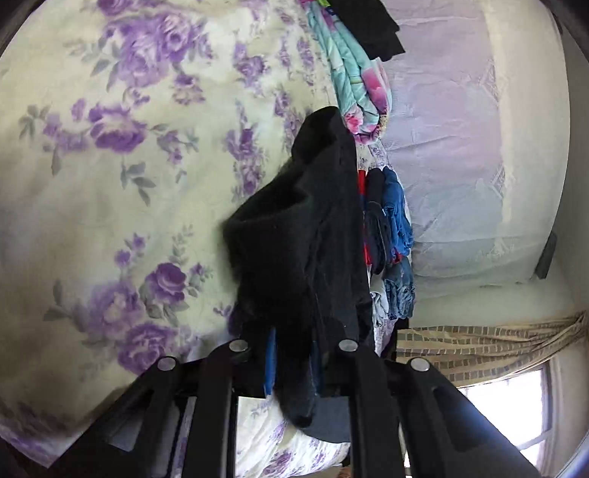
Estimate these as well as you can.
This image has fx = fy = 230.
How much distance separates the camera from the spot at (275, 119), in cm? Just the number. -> 16.8
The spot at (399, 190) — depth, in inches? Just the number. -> 22.4
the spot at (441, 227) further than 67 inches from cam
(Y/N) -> N
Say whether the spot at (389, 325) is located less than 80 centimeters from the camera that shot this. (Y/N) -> N
